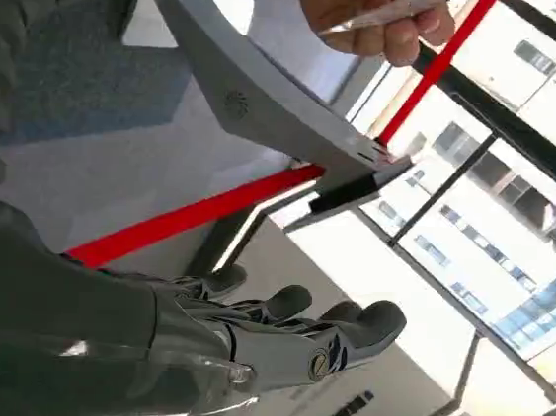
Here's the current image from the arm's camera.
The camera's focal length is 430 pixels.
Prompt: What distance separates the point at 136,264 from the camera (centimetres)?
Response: 294.1 centimetres

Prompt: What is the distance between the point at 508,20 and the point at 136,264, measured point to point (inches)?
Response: 120.0 inches

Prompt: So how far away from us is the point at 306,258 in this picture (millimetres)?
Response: 3077 millimetres

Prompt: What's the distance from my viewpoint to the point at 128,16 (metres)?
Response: 1.401 metres

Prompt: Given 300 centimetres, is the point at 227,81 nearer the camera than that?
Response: Yes

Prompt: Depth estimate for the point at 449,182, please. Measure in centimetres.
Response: 323.3 centimetres

